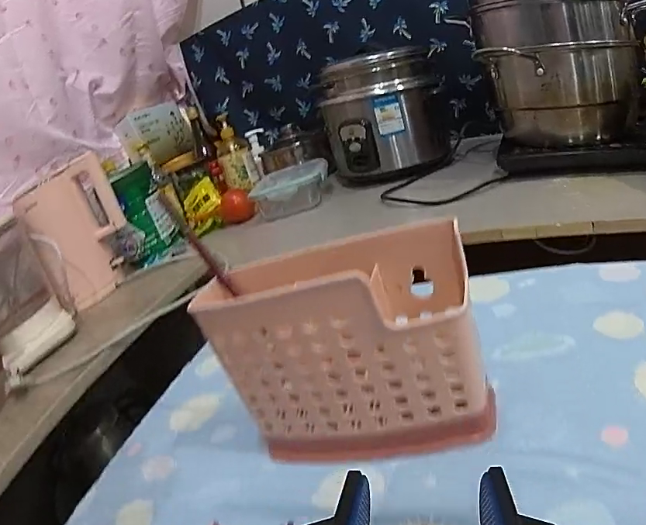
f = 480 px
Input: Which has the larger distance to the camera, the rice cooker at (382, 115) or the steel steamer at (557, 56)? Answer in a sentence.
Output: Between the rice cooker at (382, 115) and the steel steamer at (557, 56), the greater distance from the camera belongs to the rice cooker.
Input: Which one's further back, the point at (413, 336) or the point at (161, 126)? Answer in a sentence.
Output: Comparing how far the point at (413, 336) and the point at (161, 126) are from the camera, the farther is the point at (161, 126).
Input: how far away is the point at (513, 432) from the camera in this shot
A rough figure will do. Answer in a sentence.
Output: Measured from the camera, the point at (513, 432) is 300 millimeters away.
Input: Please give distance of the rice cooker at (382, 115) from the steel steamer at (557, 56). A rough figure will do. Answer in a sentence.
Output: The straight-line distance between the rice cooker at (382, 115) and the steel steamer at (557, 56) is 341 millimeters.
